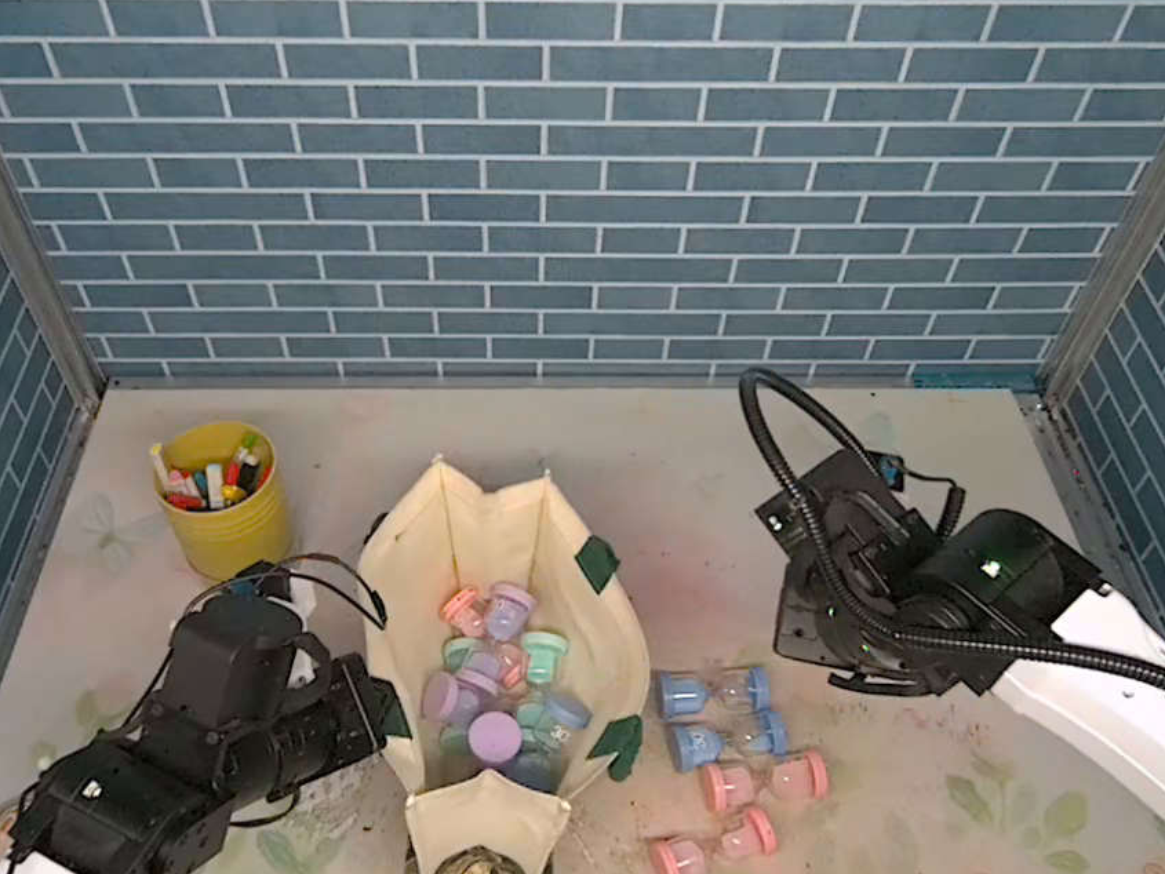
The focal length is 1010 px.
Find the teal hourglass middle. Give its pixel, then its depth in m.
(545, 647), 0.918 m
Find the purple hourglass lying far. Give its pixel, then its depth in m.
(513, 604), 0.946 m
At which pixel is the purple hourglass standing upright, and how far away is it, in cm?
(494, 736), 83.7 cm
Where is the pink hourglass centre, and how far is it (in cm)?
(459, 608), 96.1 cm
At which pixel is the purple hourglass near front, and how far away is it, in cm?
(444, 695), 87.4 cm
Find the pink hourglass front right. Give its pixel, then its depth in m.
(798, 772), 0.895 m
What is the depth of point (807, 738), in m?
0.95
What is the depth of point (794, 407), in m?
0.65
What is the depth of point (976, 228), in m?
1.11
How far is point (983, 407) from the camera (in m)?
1.23
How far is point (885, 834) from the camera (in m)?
0.89
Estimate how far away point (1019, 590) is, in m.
0.49
